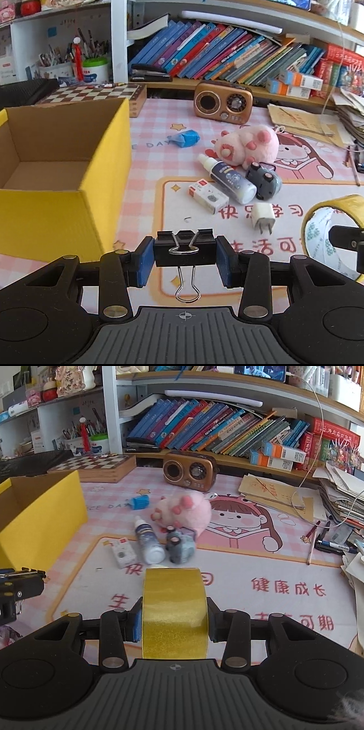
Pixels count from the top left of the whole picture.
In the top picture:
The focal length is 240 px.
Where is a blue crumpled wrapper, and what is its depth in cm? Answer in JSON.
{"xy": [184, 138], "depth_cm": 45.2}
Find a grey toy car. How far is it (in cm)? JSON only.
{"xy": [264, 180], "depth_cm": 34.1}
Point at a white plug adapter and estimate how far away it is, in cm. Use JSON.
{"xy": [263, 218], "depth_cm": 29.7}
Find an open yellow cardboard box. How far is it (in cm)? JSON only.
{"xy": [35, 167], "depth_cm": 38.1}
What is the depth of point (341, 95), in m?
0.626
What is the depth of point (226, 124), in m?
0.553
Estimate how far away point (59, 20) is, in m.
0.720
